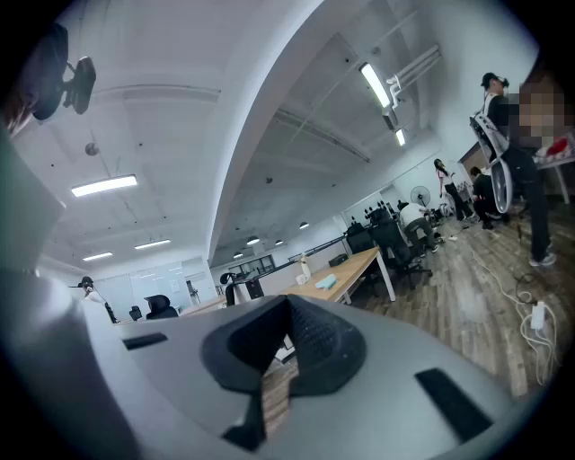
How far from the camera would you say the pouch @ x=328, y=281 is?
Options: 8.07 meters | 0.99 meters | 4.01 meters | 1.99 meters
0.99 meters
What's the z-distance of the spot at pixel x=392, y=148 from the camera?
Options: 2.18 meters | 3.87 meters
3.87 meters
Quick one: depth of the spot at pixel x=342, y=224?
Options: 2.73 meters | 5.61 meters
5.61 meters
For the spot at pixel x=317, y=260 and the spot at pixel x=337, y=166, which is farther from the camera?
Options: the spot at pixel x=337, y=166 | the spot at pixel x=317, y=260
the spot at pixel x=337, y=166
Where along the depth axis is the spot at pixel x=373, y=138, counting from the camera?
Options: 8.45 meters | 3.60 meters | 5.51 meters
3.60 meters
Given 0.6 meters, is the spot at pixel x=296, y=288 nearer the camera than that?
Options: No | Yes
No
